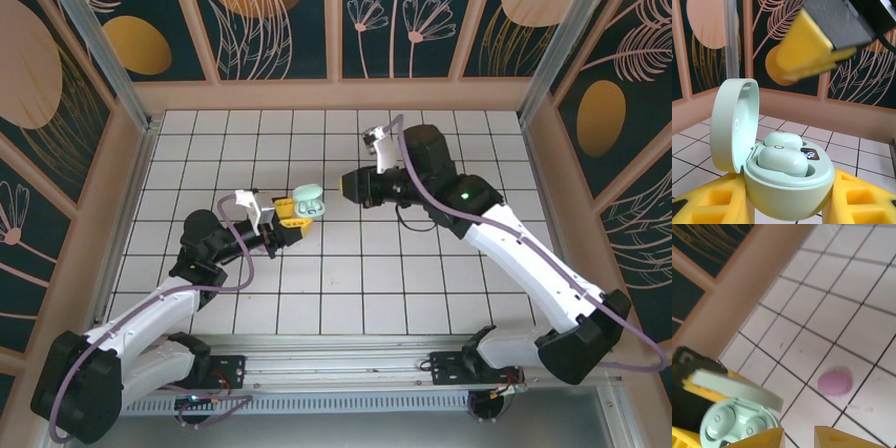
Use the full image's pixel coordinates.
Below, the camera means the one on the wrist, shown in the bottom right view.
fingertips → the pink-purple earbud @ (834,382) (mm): 354
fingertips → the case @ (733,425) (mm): 76
